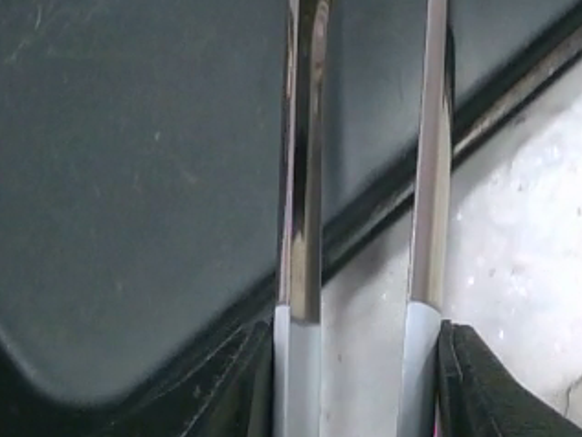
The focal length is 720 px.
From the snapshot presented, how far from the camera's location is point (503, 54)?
18.5 cm

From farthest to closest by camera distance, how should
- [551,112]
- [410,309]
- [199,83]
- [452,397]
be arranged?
[199,83] > [551,112] > [410,309] > [452,397]

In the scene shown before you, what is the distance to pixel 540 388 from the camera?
17.5 cm

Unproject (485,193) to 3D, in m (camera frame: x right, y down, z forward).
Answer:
(0.051, -0.007, 0.185)

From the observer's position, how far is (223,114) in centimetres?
20.3

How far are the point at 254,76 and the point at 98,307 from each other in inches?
2.99

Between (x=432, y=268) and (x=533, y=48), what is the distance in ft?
0.267

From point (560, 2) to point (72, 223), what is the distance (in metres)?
0.145

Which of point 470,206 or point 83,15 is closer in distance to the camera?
point 470,206

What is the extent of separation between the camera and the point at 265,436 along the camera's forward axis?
0.413 feet

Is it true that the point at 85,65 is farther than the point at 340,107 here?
Yes

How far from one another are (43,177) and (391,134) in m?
0.099

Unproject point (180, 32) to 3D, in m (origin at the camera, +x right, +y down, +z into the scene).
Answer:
(-0.030, -0.052, 0.209)

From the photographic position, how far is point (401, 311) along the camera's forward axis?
18.6 cm

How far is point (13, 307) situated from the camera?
21.0 centimetres

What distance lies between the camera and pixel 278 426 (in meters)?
0.125

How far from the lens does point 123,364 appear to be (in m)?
0.199

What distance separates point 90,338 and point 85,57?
0.079m

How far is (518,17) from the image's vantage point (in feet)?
0.610

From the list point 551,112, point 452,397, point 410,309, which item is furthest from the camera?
point 551,112

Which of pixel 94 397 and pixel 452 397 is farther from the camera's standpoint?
pixel 94 397

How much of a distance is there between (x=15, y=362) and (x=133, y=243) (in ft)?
0.150

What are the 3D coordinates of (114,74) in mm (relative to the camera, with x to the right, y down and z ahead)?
(-49, -40, 213)
